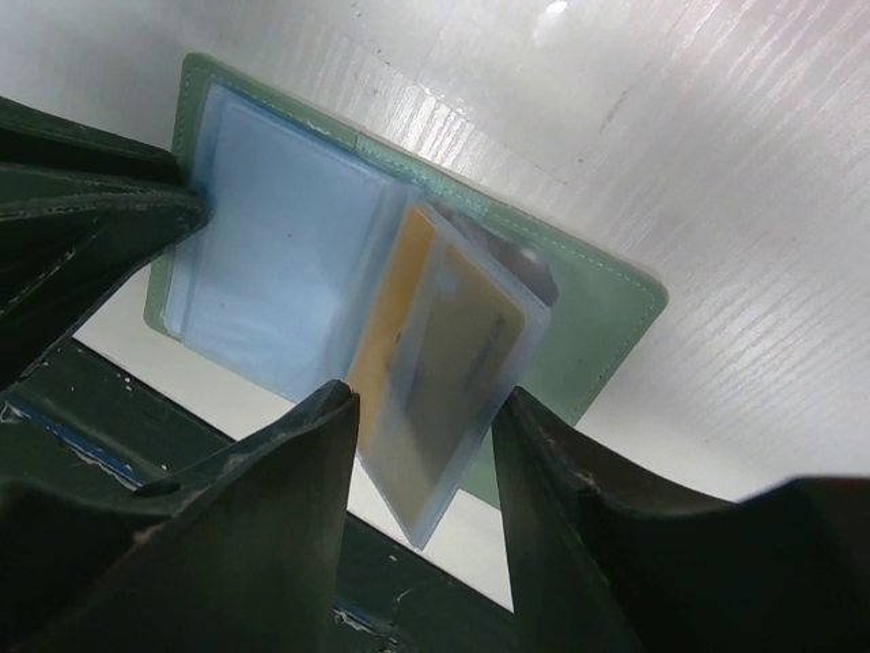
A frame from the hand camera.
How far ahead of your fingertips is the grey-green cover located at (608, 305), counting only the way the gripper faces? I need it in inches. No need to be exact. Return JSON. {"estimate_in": 1}
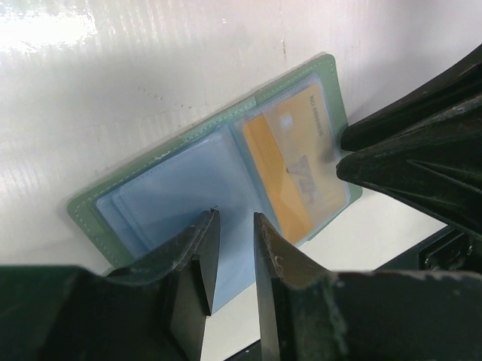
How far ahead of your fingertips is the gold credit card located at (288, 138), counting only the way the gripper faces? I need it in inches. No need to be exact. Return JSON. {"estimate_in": 2}
